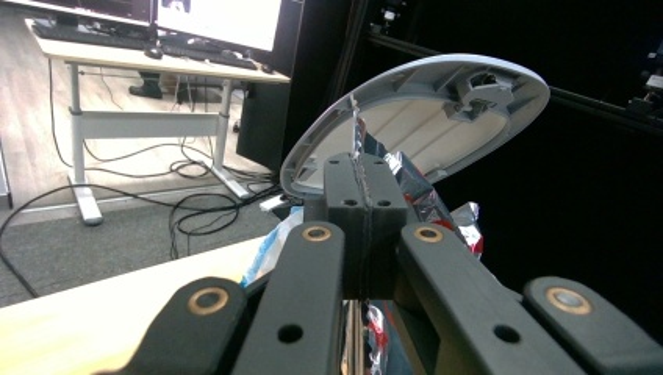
(1) Does the point at (537, 249) appear deeper in the image than the point at (379, 47)? True or false?
Solution: false
(2) Does the point at (554, 17) appear deeper in the image than the point at (69, 244)? True or false?
Solution: false
(3) Does the point at (49, 135) appear deeper in the image than the point at (225, 233)? True or false?
Solution: true
(4) Find the depth of the point at (562, 167). [m]
Solution: 1.02 m
(5) How far do you reckon the point at (69, 244) is from the point at (49, 135) in m?
Solution: 1.13 m
